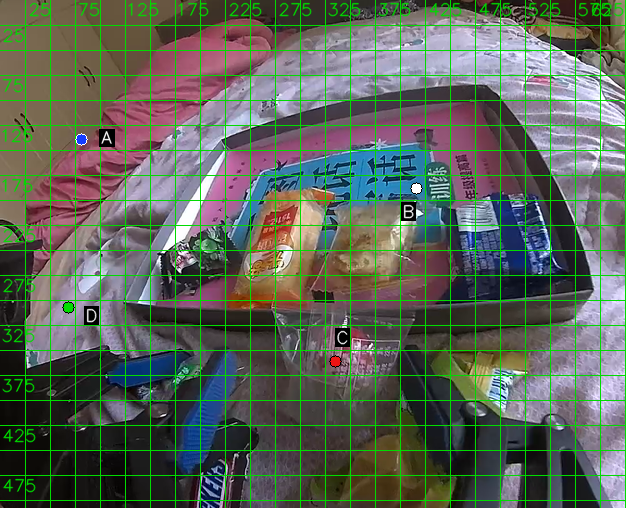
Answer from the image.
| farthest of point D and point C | point D |
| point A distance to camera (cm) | 174.5 |
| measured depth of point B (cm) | 19.7 |
